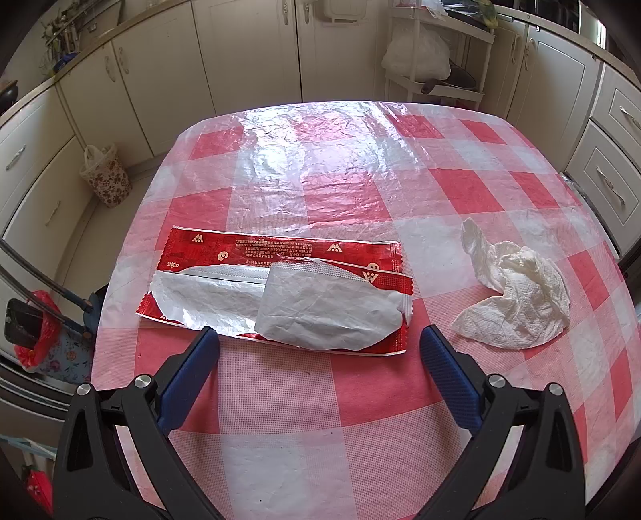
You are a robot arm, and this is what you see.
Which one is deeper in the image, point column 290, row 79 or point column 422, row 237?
point column 290, row 79
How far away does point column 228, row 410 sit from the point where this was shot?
about 3.6 in
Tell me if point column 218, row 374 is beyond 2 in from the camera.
yes
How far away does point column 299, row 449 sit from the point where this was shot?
about 3.3 in
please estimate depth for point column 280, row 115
about 9.9 in
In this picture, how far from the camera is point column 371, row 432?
about 3.4 in
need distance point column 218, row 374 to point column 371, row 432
about 3.0 in
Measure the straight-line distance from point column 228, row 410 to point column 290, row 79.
about 41.1 in
